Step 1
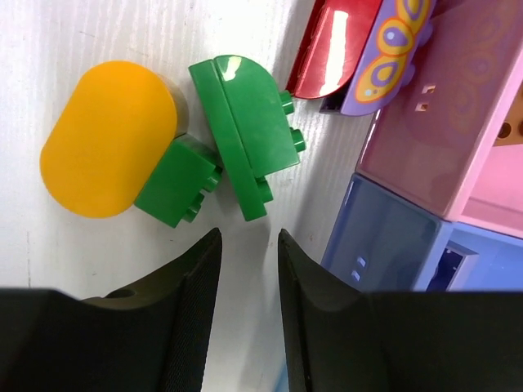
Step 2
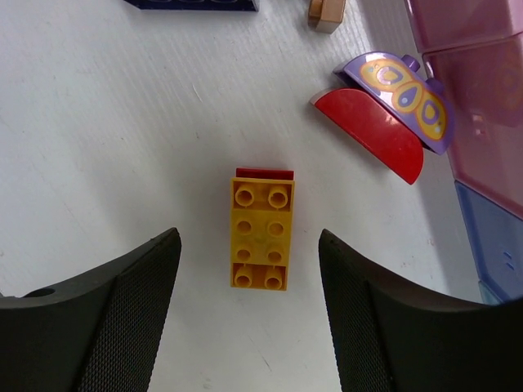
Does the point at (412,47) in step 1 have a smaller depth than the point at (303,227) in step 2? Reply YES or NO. YES
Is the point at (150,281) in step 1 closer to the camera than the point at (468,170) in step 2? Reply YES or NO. YES
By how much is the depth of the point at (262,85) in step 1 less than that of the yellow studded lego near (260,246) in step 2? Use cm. 4.9 cm
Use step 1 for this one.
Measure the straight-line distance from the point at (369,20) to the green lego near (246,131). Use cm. 6.0 cm
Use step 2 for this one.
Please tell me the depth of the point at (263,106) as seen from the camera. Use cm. 18.1 cm
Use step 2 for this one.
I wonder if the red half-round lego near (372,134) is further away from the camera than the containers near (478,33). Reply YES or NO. YES
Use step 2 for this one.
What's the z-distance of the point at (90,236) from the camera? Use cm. 21.7 cm
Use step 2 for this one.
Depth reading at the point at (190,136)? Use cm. 19.0 cm
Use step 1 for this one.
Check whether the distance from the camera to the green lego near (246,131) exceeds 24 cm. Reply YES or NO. NO
